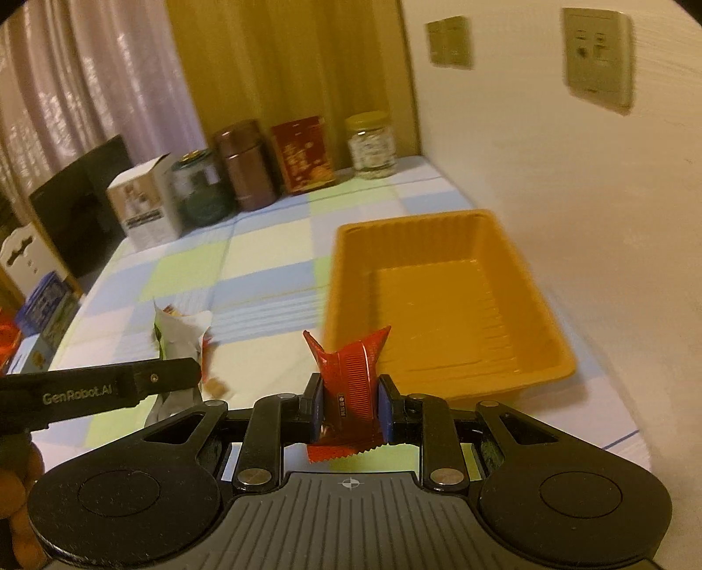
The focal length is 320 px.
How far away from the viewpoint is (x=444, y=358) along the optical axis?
33.6cm

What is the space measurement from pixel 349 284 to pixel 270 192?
42.8 cm

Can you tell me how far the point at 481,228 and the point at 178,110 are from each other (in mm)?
1581

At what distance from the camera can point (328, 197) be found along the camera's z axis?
675 millimetres

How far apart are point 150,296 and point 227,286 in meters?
0.177

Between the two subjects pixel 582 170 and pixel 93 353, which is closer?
pixel 582 170

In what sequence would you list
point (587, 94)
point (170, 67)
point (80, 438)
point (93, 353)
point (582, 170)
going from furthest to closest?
point (170, 67)
point (93, 353)
point (80, 438)
point (582, 170)
point (587, 94)

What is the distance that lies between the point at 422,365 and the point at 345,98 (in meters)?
0.636

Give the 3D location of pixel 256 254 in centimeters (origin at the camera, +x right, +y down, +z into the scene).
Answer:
(-16.6, -8.7, 56.8)

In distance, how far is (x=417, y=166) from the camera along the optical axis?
715mm

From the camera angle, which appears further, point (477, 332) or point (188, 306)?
point (188, 306)

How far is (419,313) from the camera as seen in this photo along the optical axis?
389 millimetres

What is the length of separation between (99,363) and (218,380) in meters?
0.269

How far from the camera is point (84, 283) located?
3.061 feet

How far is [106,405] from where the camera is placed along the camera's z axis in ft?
0.314

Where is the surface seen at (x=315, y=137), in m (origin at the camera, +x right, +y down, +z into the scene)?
(-0.071, -0.351, 0.628)

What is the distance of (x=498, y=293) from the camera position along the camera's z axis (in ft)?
1.204

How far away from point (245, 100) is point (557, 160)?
2.153 ft

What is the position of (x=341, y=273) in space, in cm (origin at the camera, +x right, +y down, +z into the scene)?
(-0.9, -3.4, 37.3)

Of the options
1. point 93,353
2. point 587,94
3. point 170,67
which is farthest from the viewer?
point 170,67

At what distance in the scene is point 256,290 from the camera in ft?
1.605

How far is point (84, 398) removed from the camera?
3.44 inches

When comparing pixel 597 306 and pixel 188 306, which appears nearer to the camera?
pixel 597 306
